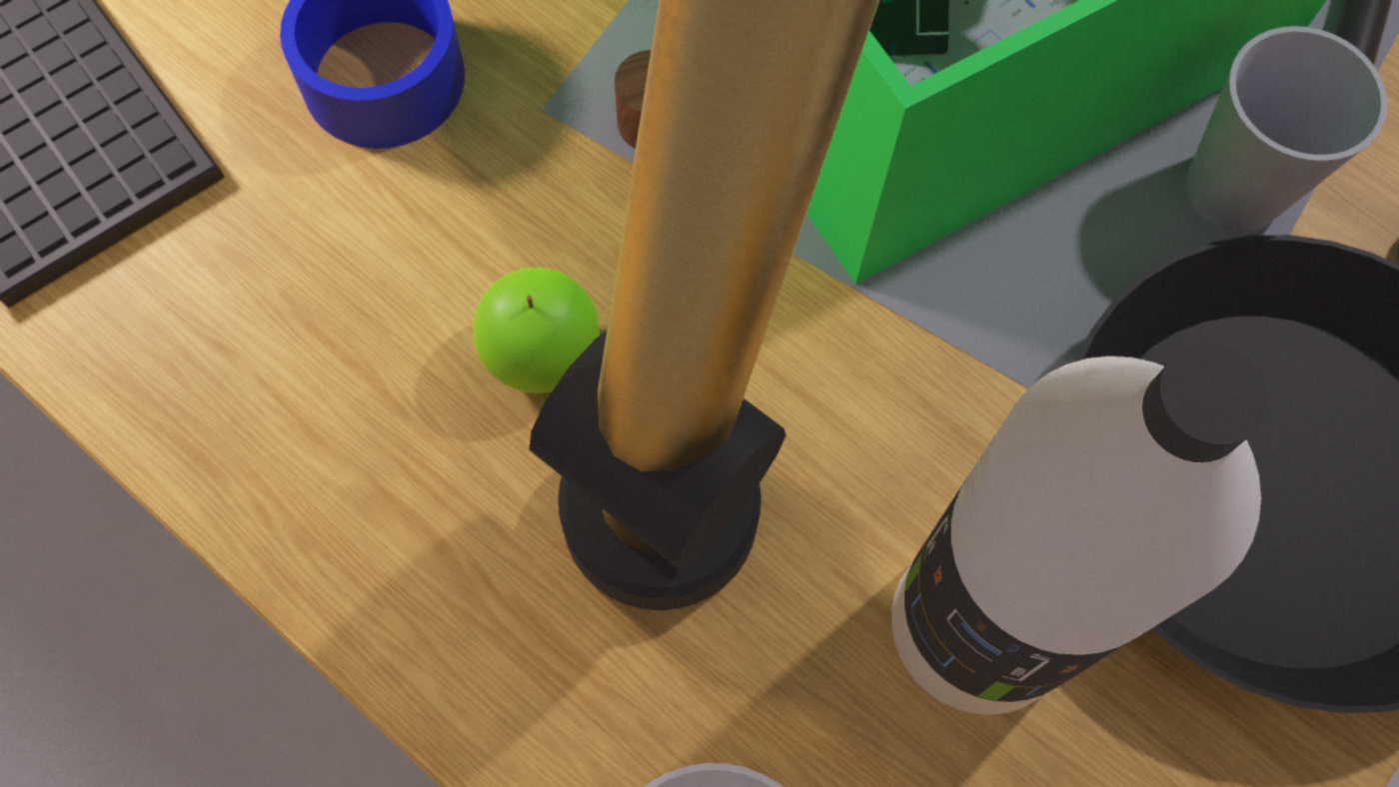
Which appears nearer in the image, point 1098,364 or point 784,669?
point 1098,364

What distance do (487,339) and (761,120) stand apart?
0.330 metres

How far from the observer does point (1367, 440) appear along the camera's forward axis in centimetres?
70.9

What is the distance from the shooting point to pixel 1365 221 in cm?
76.0

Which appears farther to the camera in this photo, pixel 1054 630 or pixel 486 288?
pixel 486 288

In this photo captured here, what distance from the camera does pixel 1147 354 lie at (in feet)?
2.375

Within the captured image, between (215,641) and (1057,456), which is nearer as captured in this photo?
(1057,456)

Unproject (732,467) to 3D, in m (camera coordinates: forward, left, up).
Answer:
(0.546, -0.013, -0.029)

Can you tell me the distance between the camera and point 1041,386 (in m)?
0.464

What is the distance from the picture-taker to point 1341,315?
72.3 cm

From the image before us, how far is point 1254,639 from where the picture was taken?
670mm

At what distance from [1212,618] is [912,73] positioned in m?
0.331

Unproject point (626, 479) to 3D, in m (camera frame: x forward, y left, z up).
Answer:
(0.556, 0.029, -0.035)

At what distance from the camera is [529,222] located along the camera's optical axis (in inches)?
29.54

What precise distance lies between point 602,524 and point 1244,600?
31.6cm

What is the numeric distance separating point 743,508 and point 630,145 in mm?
229

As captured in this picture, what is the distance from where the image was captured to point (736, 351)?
47.7 cm
